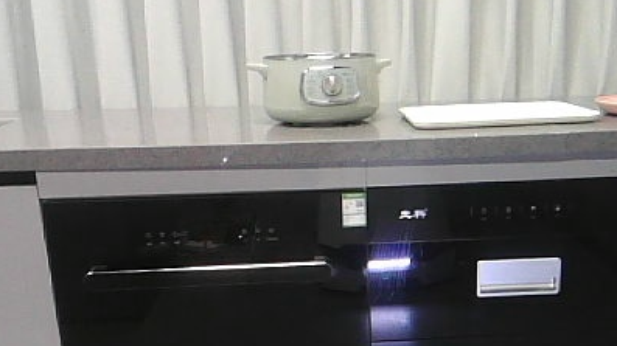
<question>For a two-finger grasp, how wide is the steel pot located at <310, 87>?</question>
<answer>approximately 14 cm</answer>
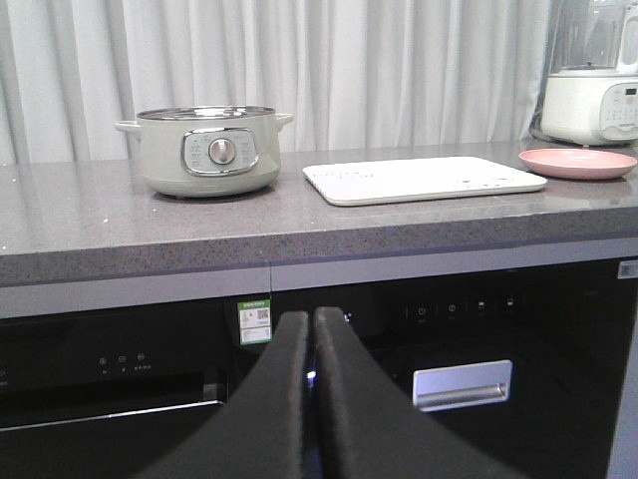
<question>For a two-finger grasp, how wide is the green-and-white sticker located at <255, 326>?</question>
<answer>approximately 4 cm</answer>
